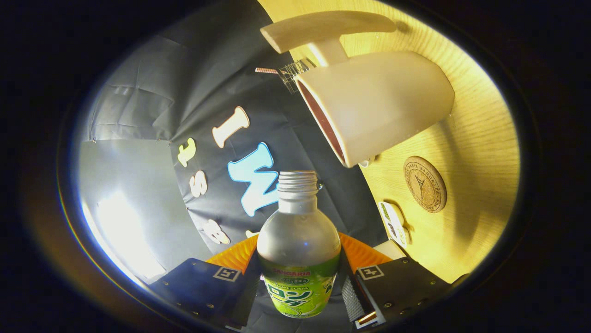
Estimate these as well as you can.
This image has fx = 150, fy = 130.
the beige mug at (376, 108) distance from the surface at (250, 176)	29.2 inches
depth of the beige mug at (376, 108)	1.9 inches
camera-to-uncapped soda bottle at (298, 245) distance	3.4 inches
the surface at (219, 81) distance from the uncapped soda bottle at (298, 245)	44.6 inches
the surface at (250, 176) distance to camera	28.9 inches
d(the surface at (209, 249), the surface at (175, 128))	47.2 inches
